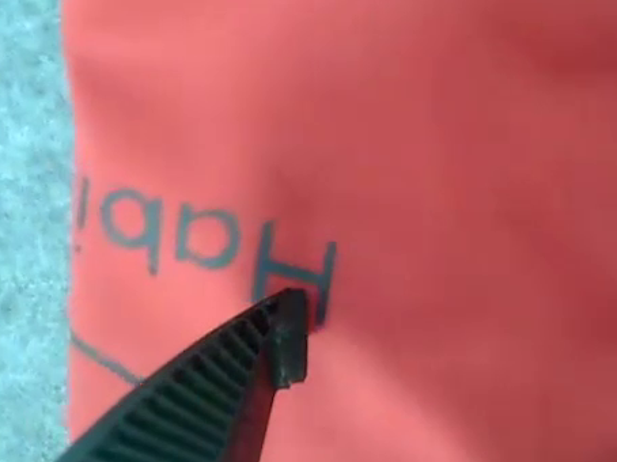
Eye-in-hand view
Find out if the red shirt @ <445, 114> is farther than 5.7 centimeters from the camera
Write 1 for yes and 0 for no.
1

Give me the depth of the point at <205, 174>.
About 12.9 centimeters

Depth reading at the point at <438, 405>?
About 12.1 centimeters

